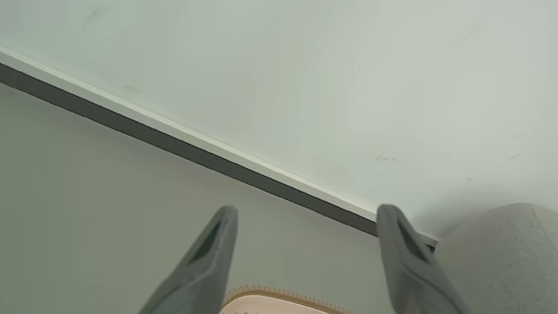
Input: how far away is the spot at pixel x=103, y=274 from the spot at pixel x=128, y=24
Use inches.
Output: roughly 15.1 in
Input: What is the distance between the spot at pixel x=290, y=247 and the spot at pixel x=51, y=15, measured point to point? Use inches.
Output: 21.9 in or so.
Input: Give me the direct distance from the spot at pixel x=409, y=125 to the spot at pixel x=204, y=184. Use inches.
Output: Just about 16.3 in.
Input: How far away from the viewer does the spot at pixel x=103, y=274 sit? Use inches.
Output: Its depth is about 19.4 in.
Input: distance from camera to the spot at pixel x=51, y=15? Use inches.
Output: About 22.9 in from the camera.
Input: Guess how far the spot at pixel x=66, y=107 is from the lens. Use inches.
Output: Somewhere near 26.2 in.
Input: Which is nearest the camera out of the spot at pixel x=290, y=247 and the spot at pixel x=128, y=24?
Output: That would be the spot at pixel x=128, y=24.
